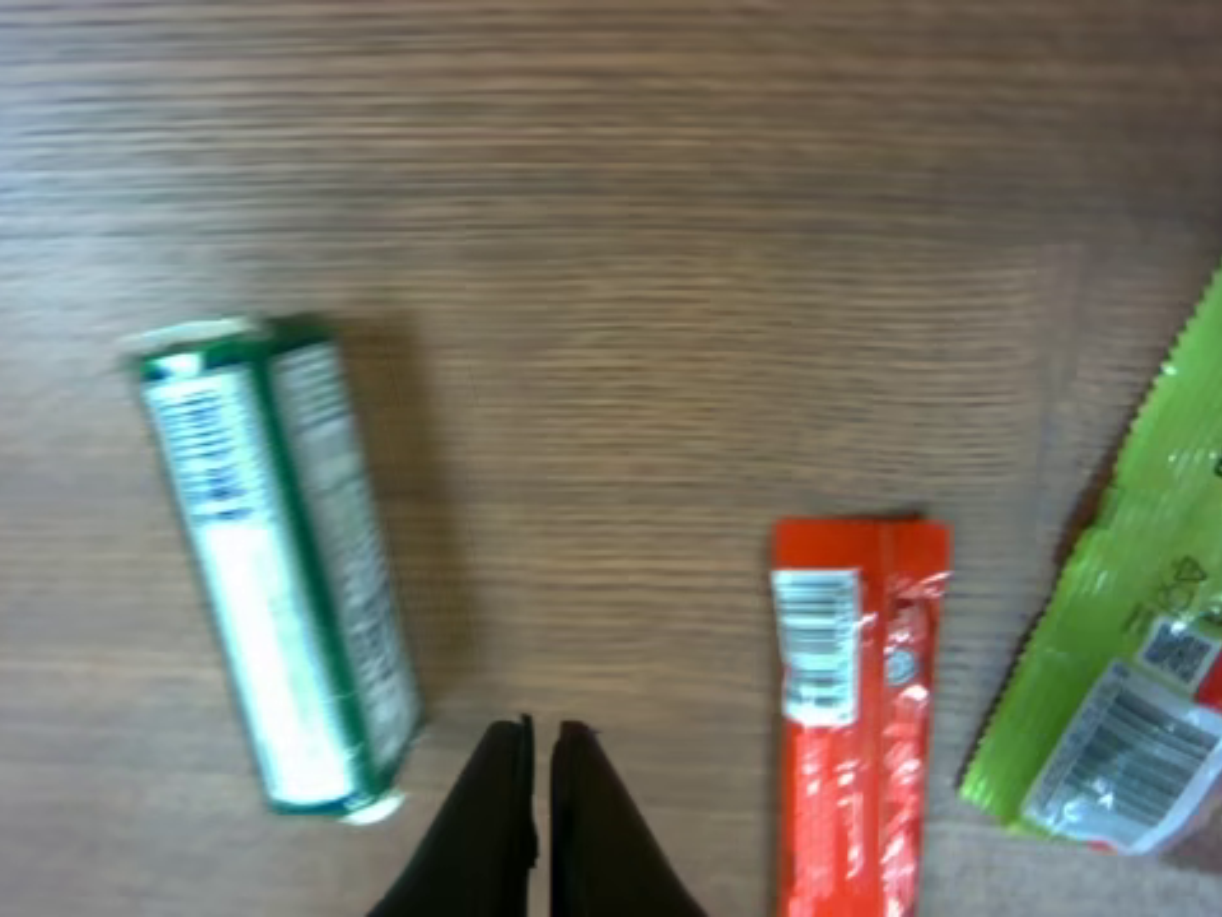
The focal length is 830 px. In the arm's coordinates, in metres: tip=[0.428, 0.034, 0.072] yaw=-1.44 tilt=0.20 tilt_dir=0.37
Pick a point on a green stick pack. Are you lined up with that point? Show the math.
Green stick pack: pixel (281, 561)
Spot straight below the gripper: (560, 529)
Gap right in the picture ≈ -0.049 m
Gap up in the picture ≈ 0.002 m
Picture right, in the arm's axes = (cos(yaw), sin(yaw)) = (cos(-1.44), sin(-1.44)) = (0.130, -0.991)
Picture up, in the arm's axes = (-sin(yaw), cos(yaw)) = (0.991, 0.130)
Move = gap right × picture right + gap up × picture up = -0.049 × (0.130, -0.991) + 0.002 × (0.991, 0.130) = (-0.004, 0.049) m
Target = tip + move = (0.428, 0.034) + (-0.004, 0.049) = (0.424, 0.083) m
Distance to move = √((-0.004)² + 0.049²) = 0.049 m
Lined up (within 0.02 m)? 0.049 ≥ 0.02, so no
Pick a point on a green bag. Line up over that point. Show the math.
Green bag: pixel (1197, 587)
Spot straight below the gripper: (560, 529)
Gap right in the picture ≈ 0.120 m
Gap up in the picture ≈ -0.003 m
Picture right, in the arm's axes = (cos(yaw), sin(yaw)) = (cos(-1.44), sin(-1.44)) = (0.130, -0.991)
Picture up, in the arm's axes = (-sin(yaw), cos(yaw)) = (0.991, 0.130)
Move = gap right × picture right + gap up × picture up = 0.120 × (0.130, -0.991) + (-0.003) × (0.991, 0.130) = (0.013, -0.119) m
Target = tip + move = (0.428, 0.034) + (0.013, -0.119) = (0.441, -0.085) m
Distance to move = √(0.013² + (-0.119)²) = 0.120 m
Lined up already (within 0.02 m)? 0.120 ≥ 0.02, so no
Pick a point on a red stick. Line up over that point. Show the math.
Red stick: pixel (849, 701)
Spot straight below the gripper: (560, 529)
Gap right in the picture ≈ 0.061 m
Gap up in the picture ≈ -0.034 m
Picture right, in the arm's axes = (cos(yaw), sin(yaw)) = (cos(-1.44), sin(-1.44)) = (0.130, -0.991)
Picture up, in the arm's axes = (-sin(yaw), cos(yaw)) = (0.991, 0.130)
Move = gap right × picture right + gap up × picture up = 0.061 × (0.130, -0.991) + (-0.034) × (0.991, 0.130) = (-0.026, -0.065) m
Target = tip + move = (0.428, 0.034) + (-0.026, -0.065) = (0.402, -0.031) m
Distance to move = √((-0.026)² + (-0.065)²) = 0.070 m
Lined up already (within 0.02 m)? 0.070 ≥ 0.02, so no
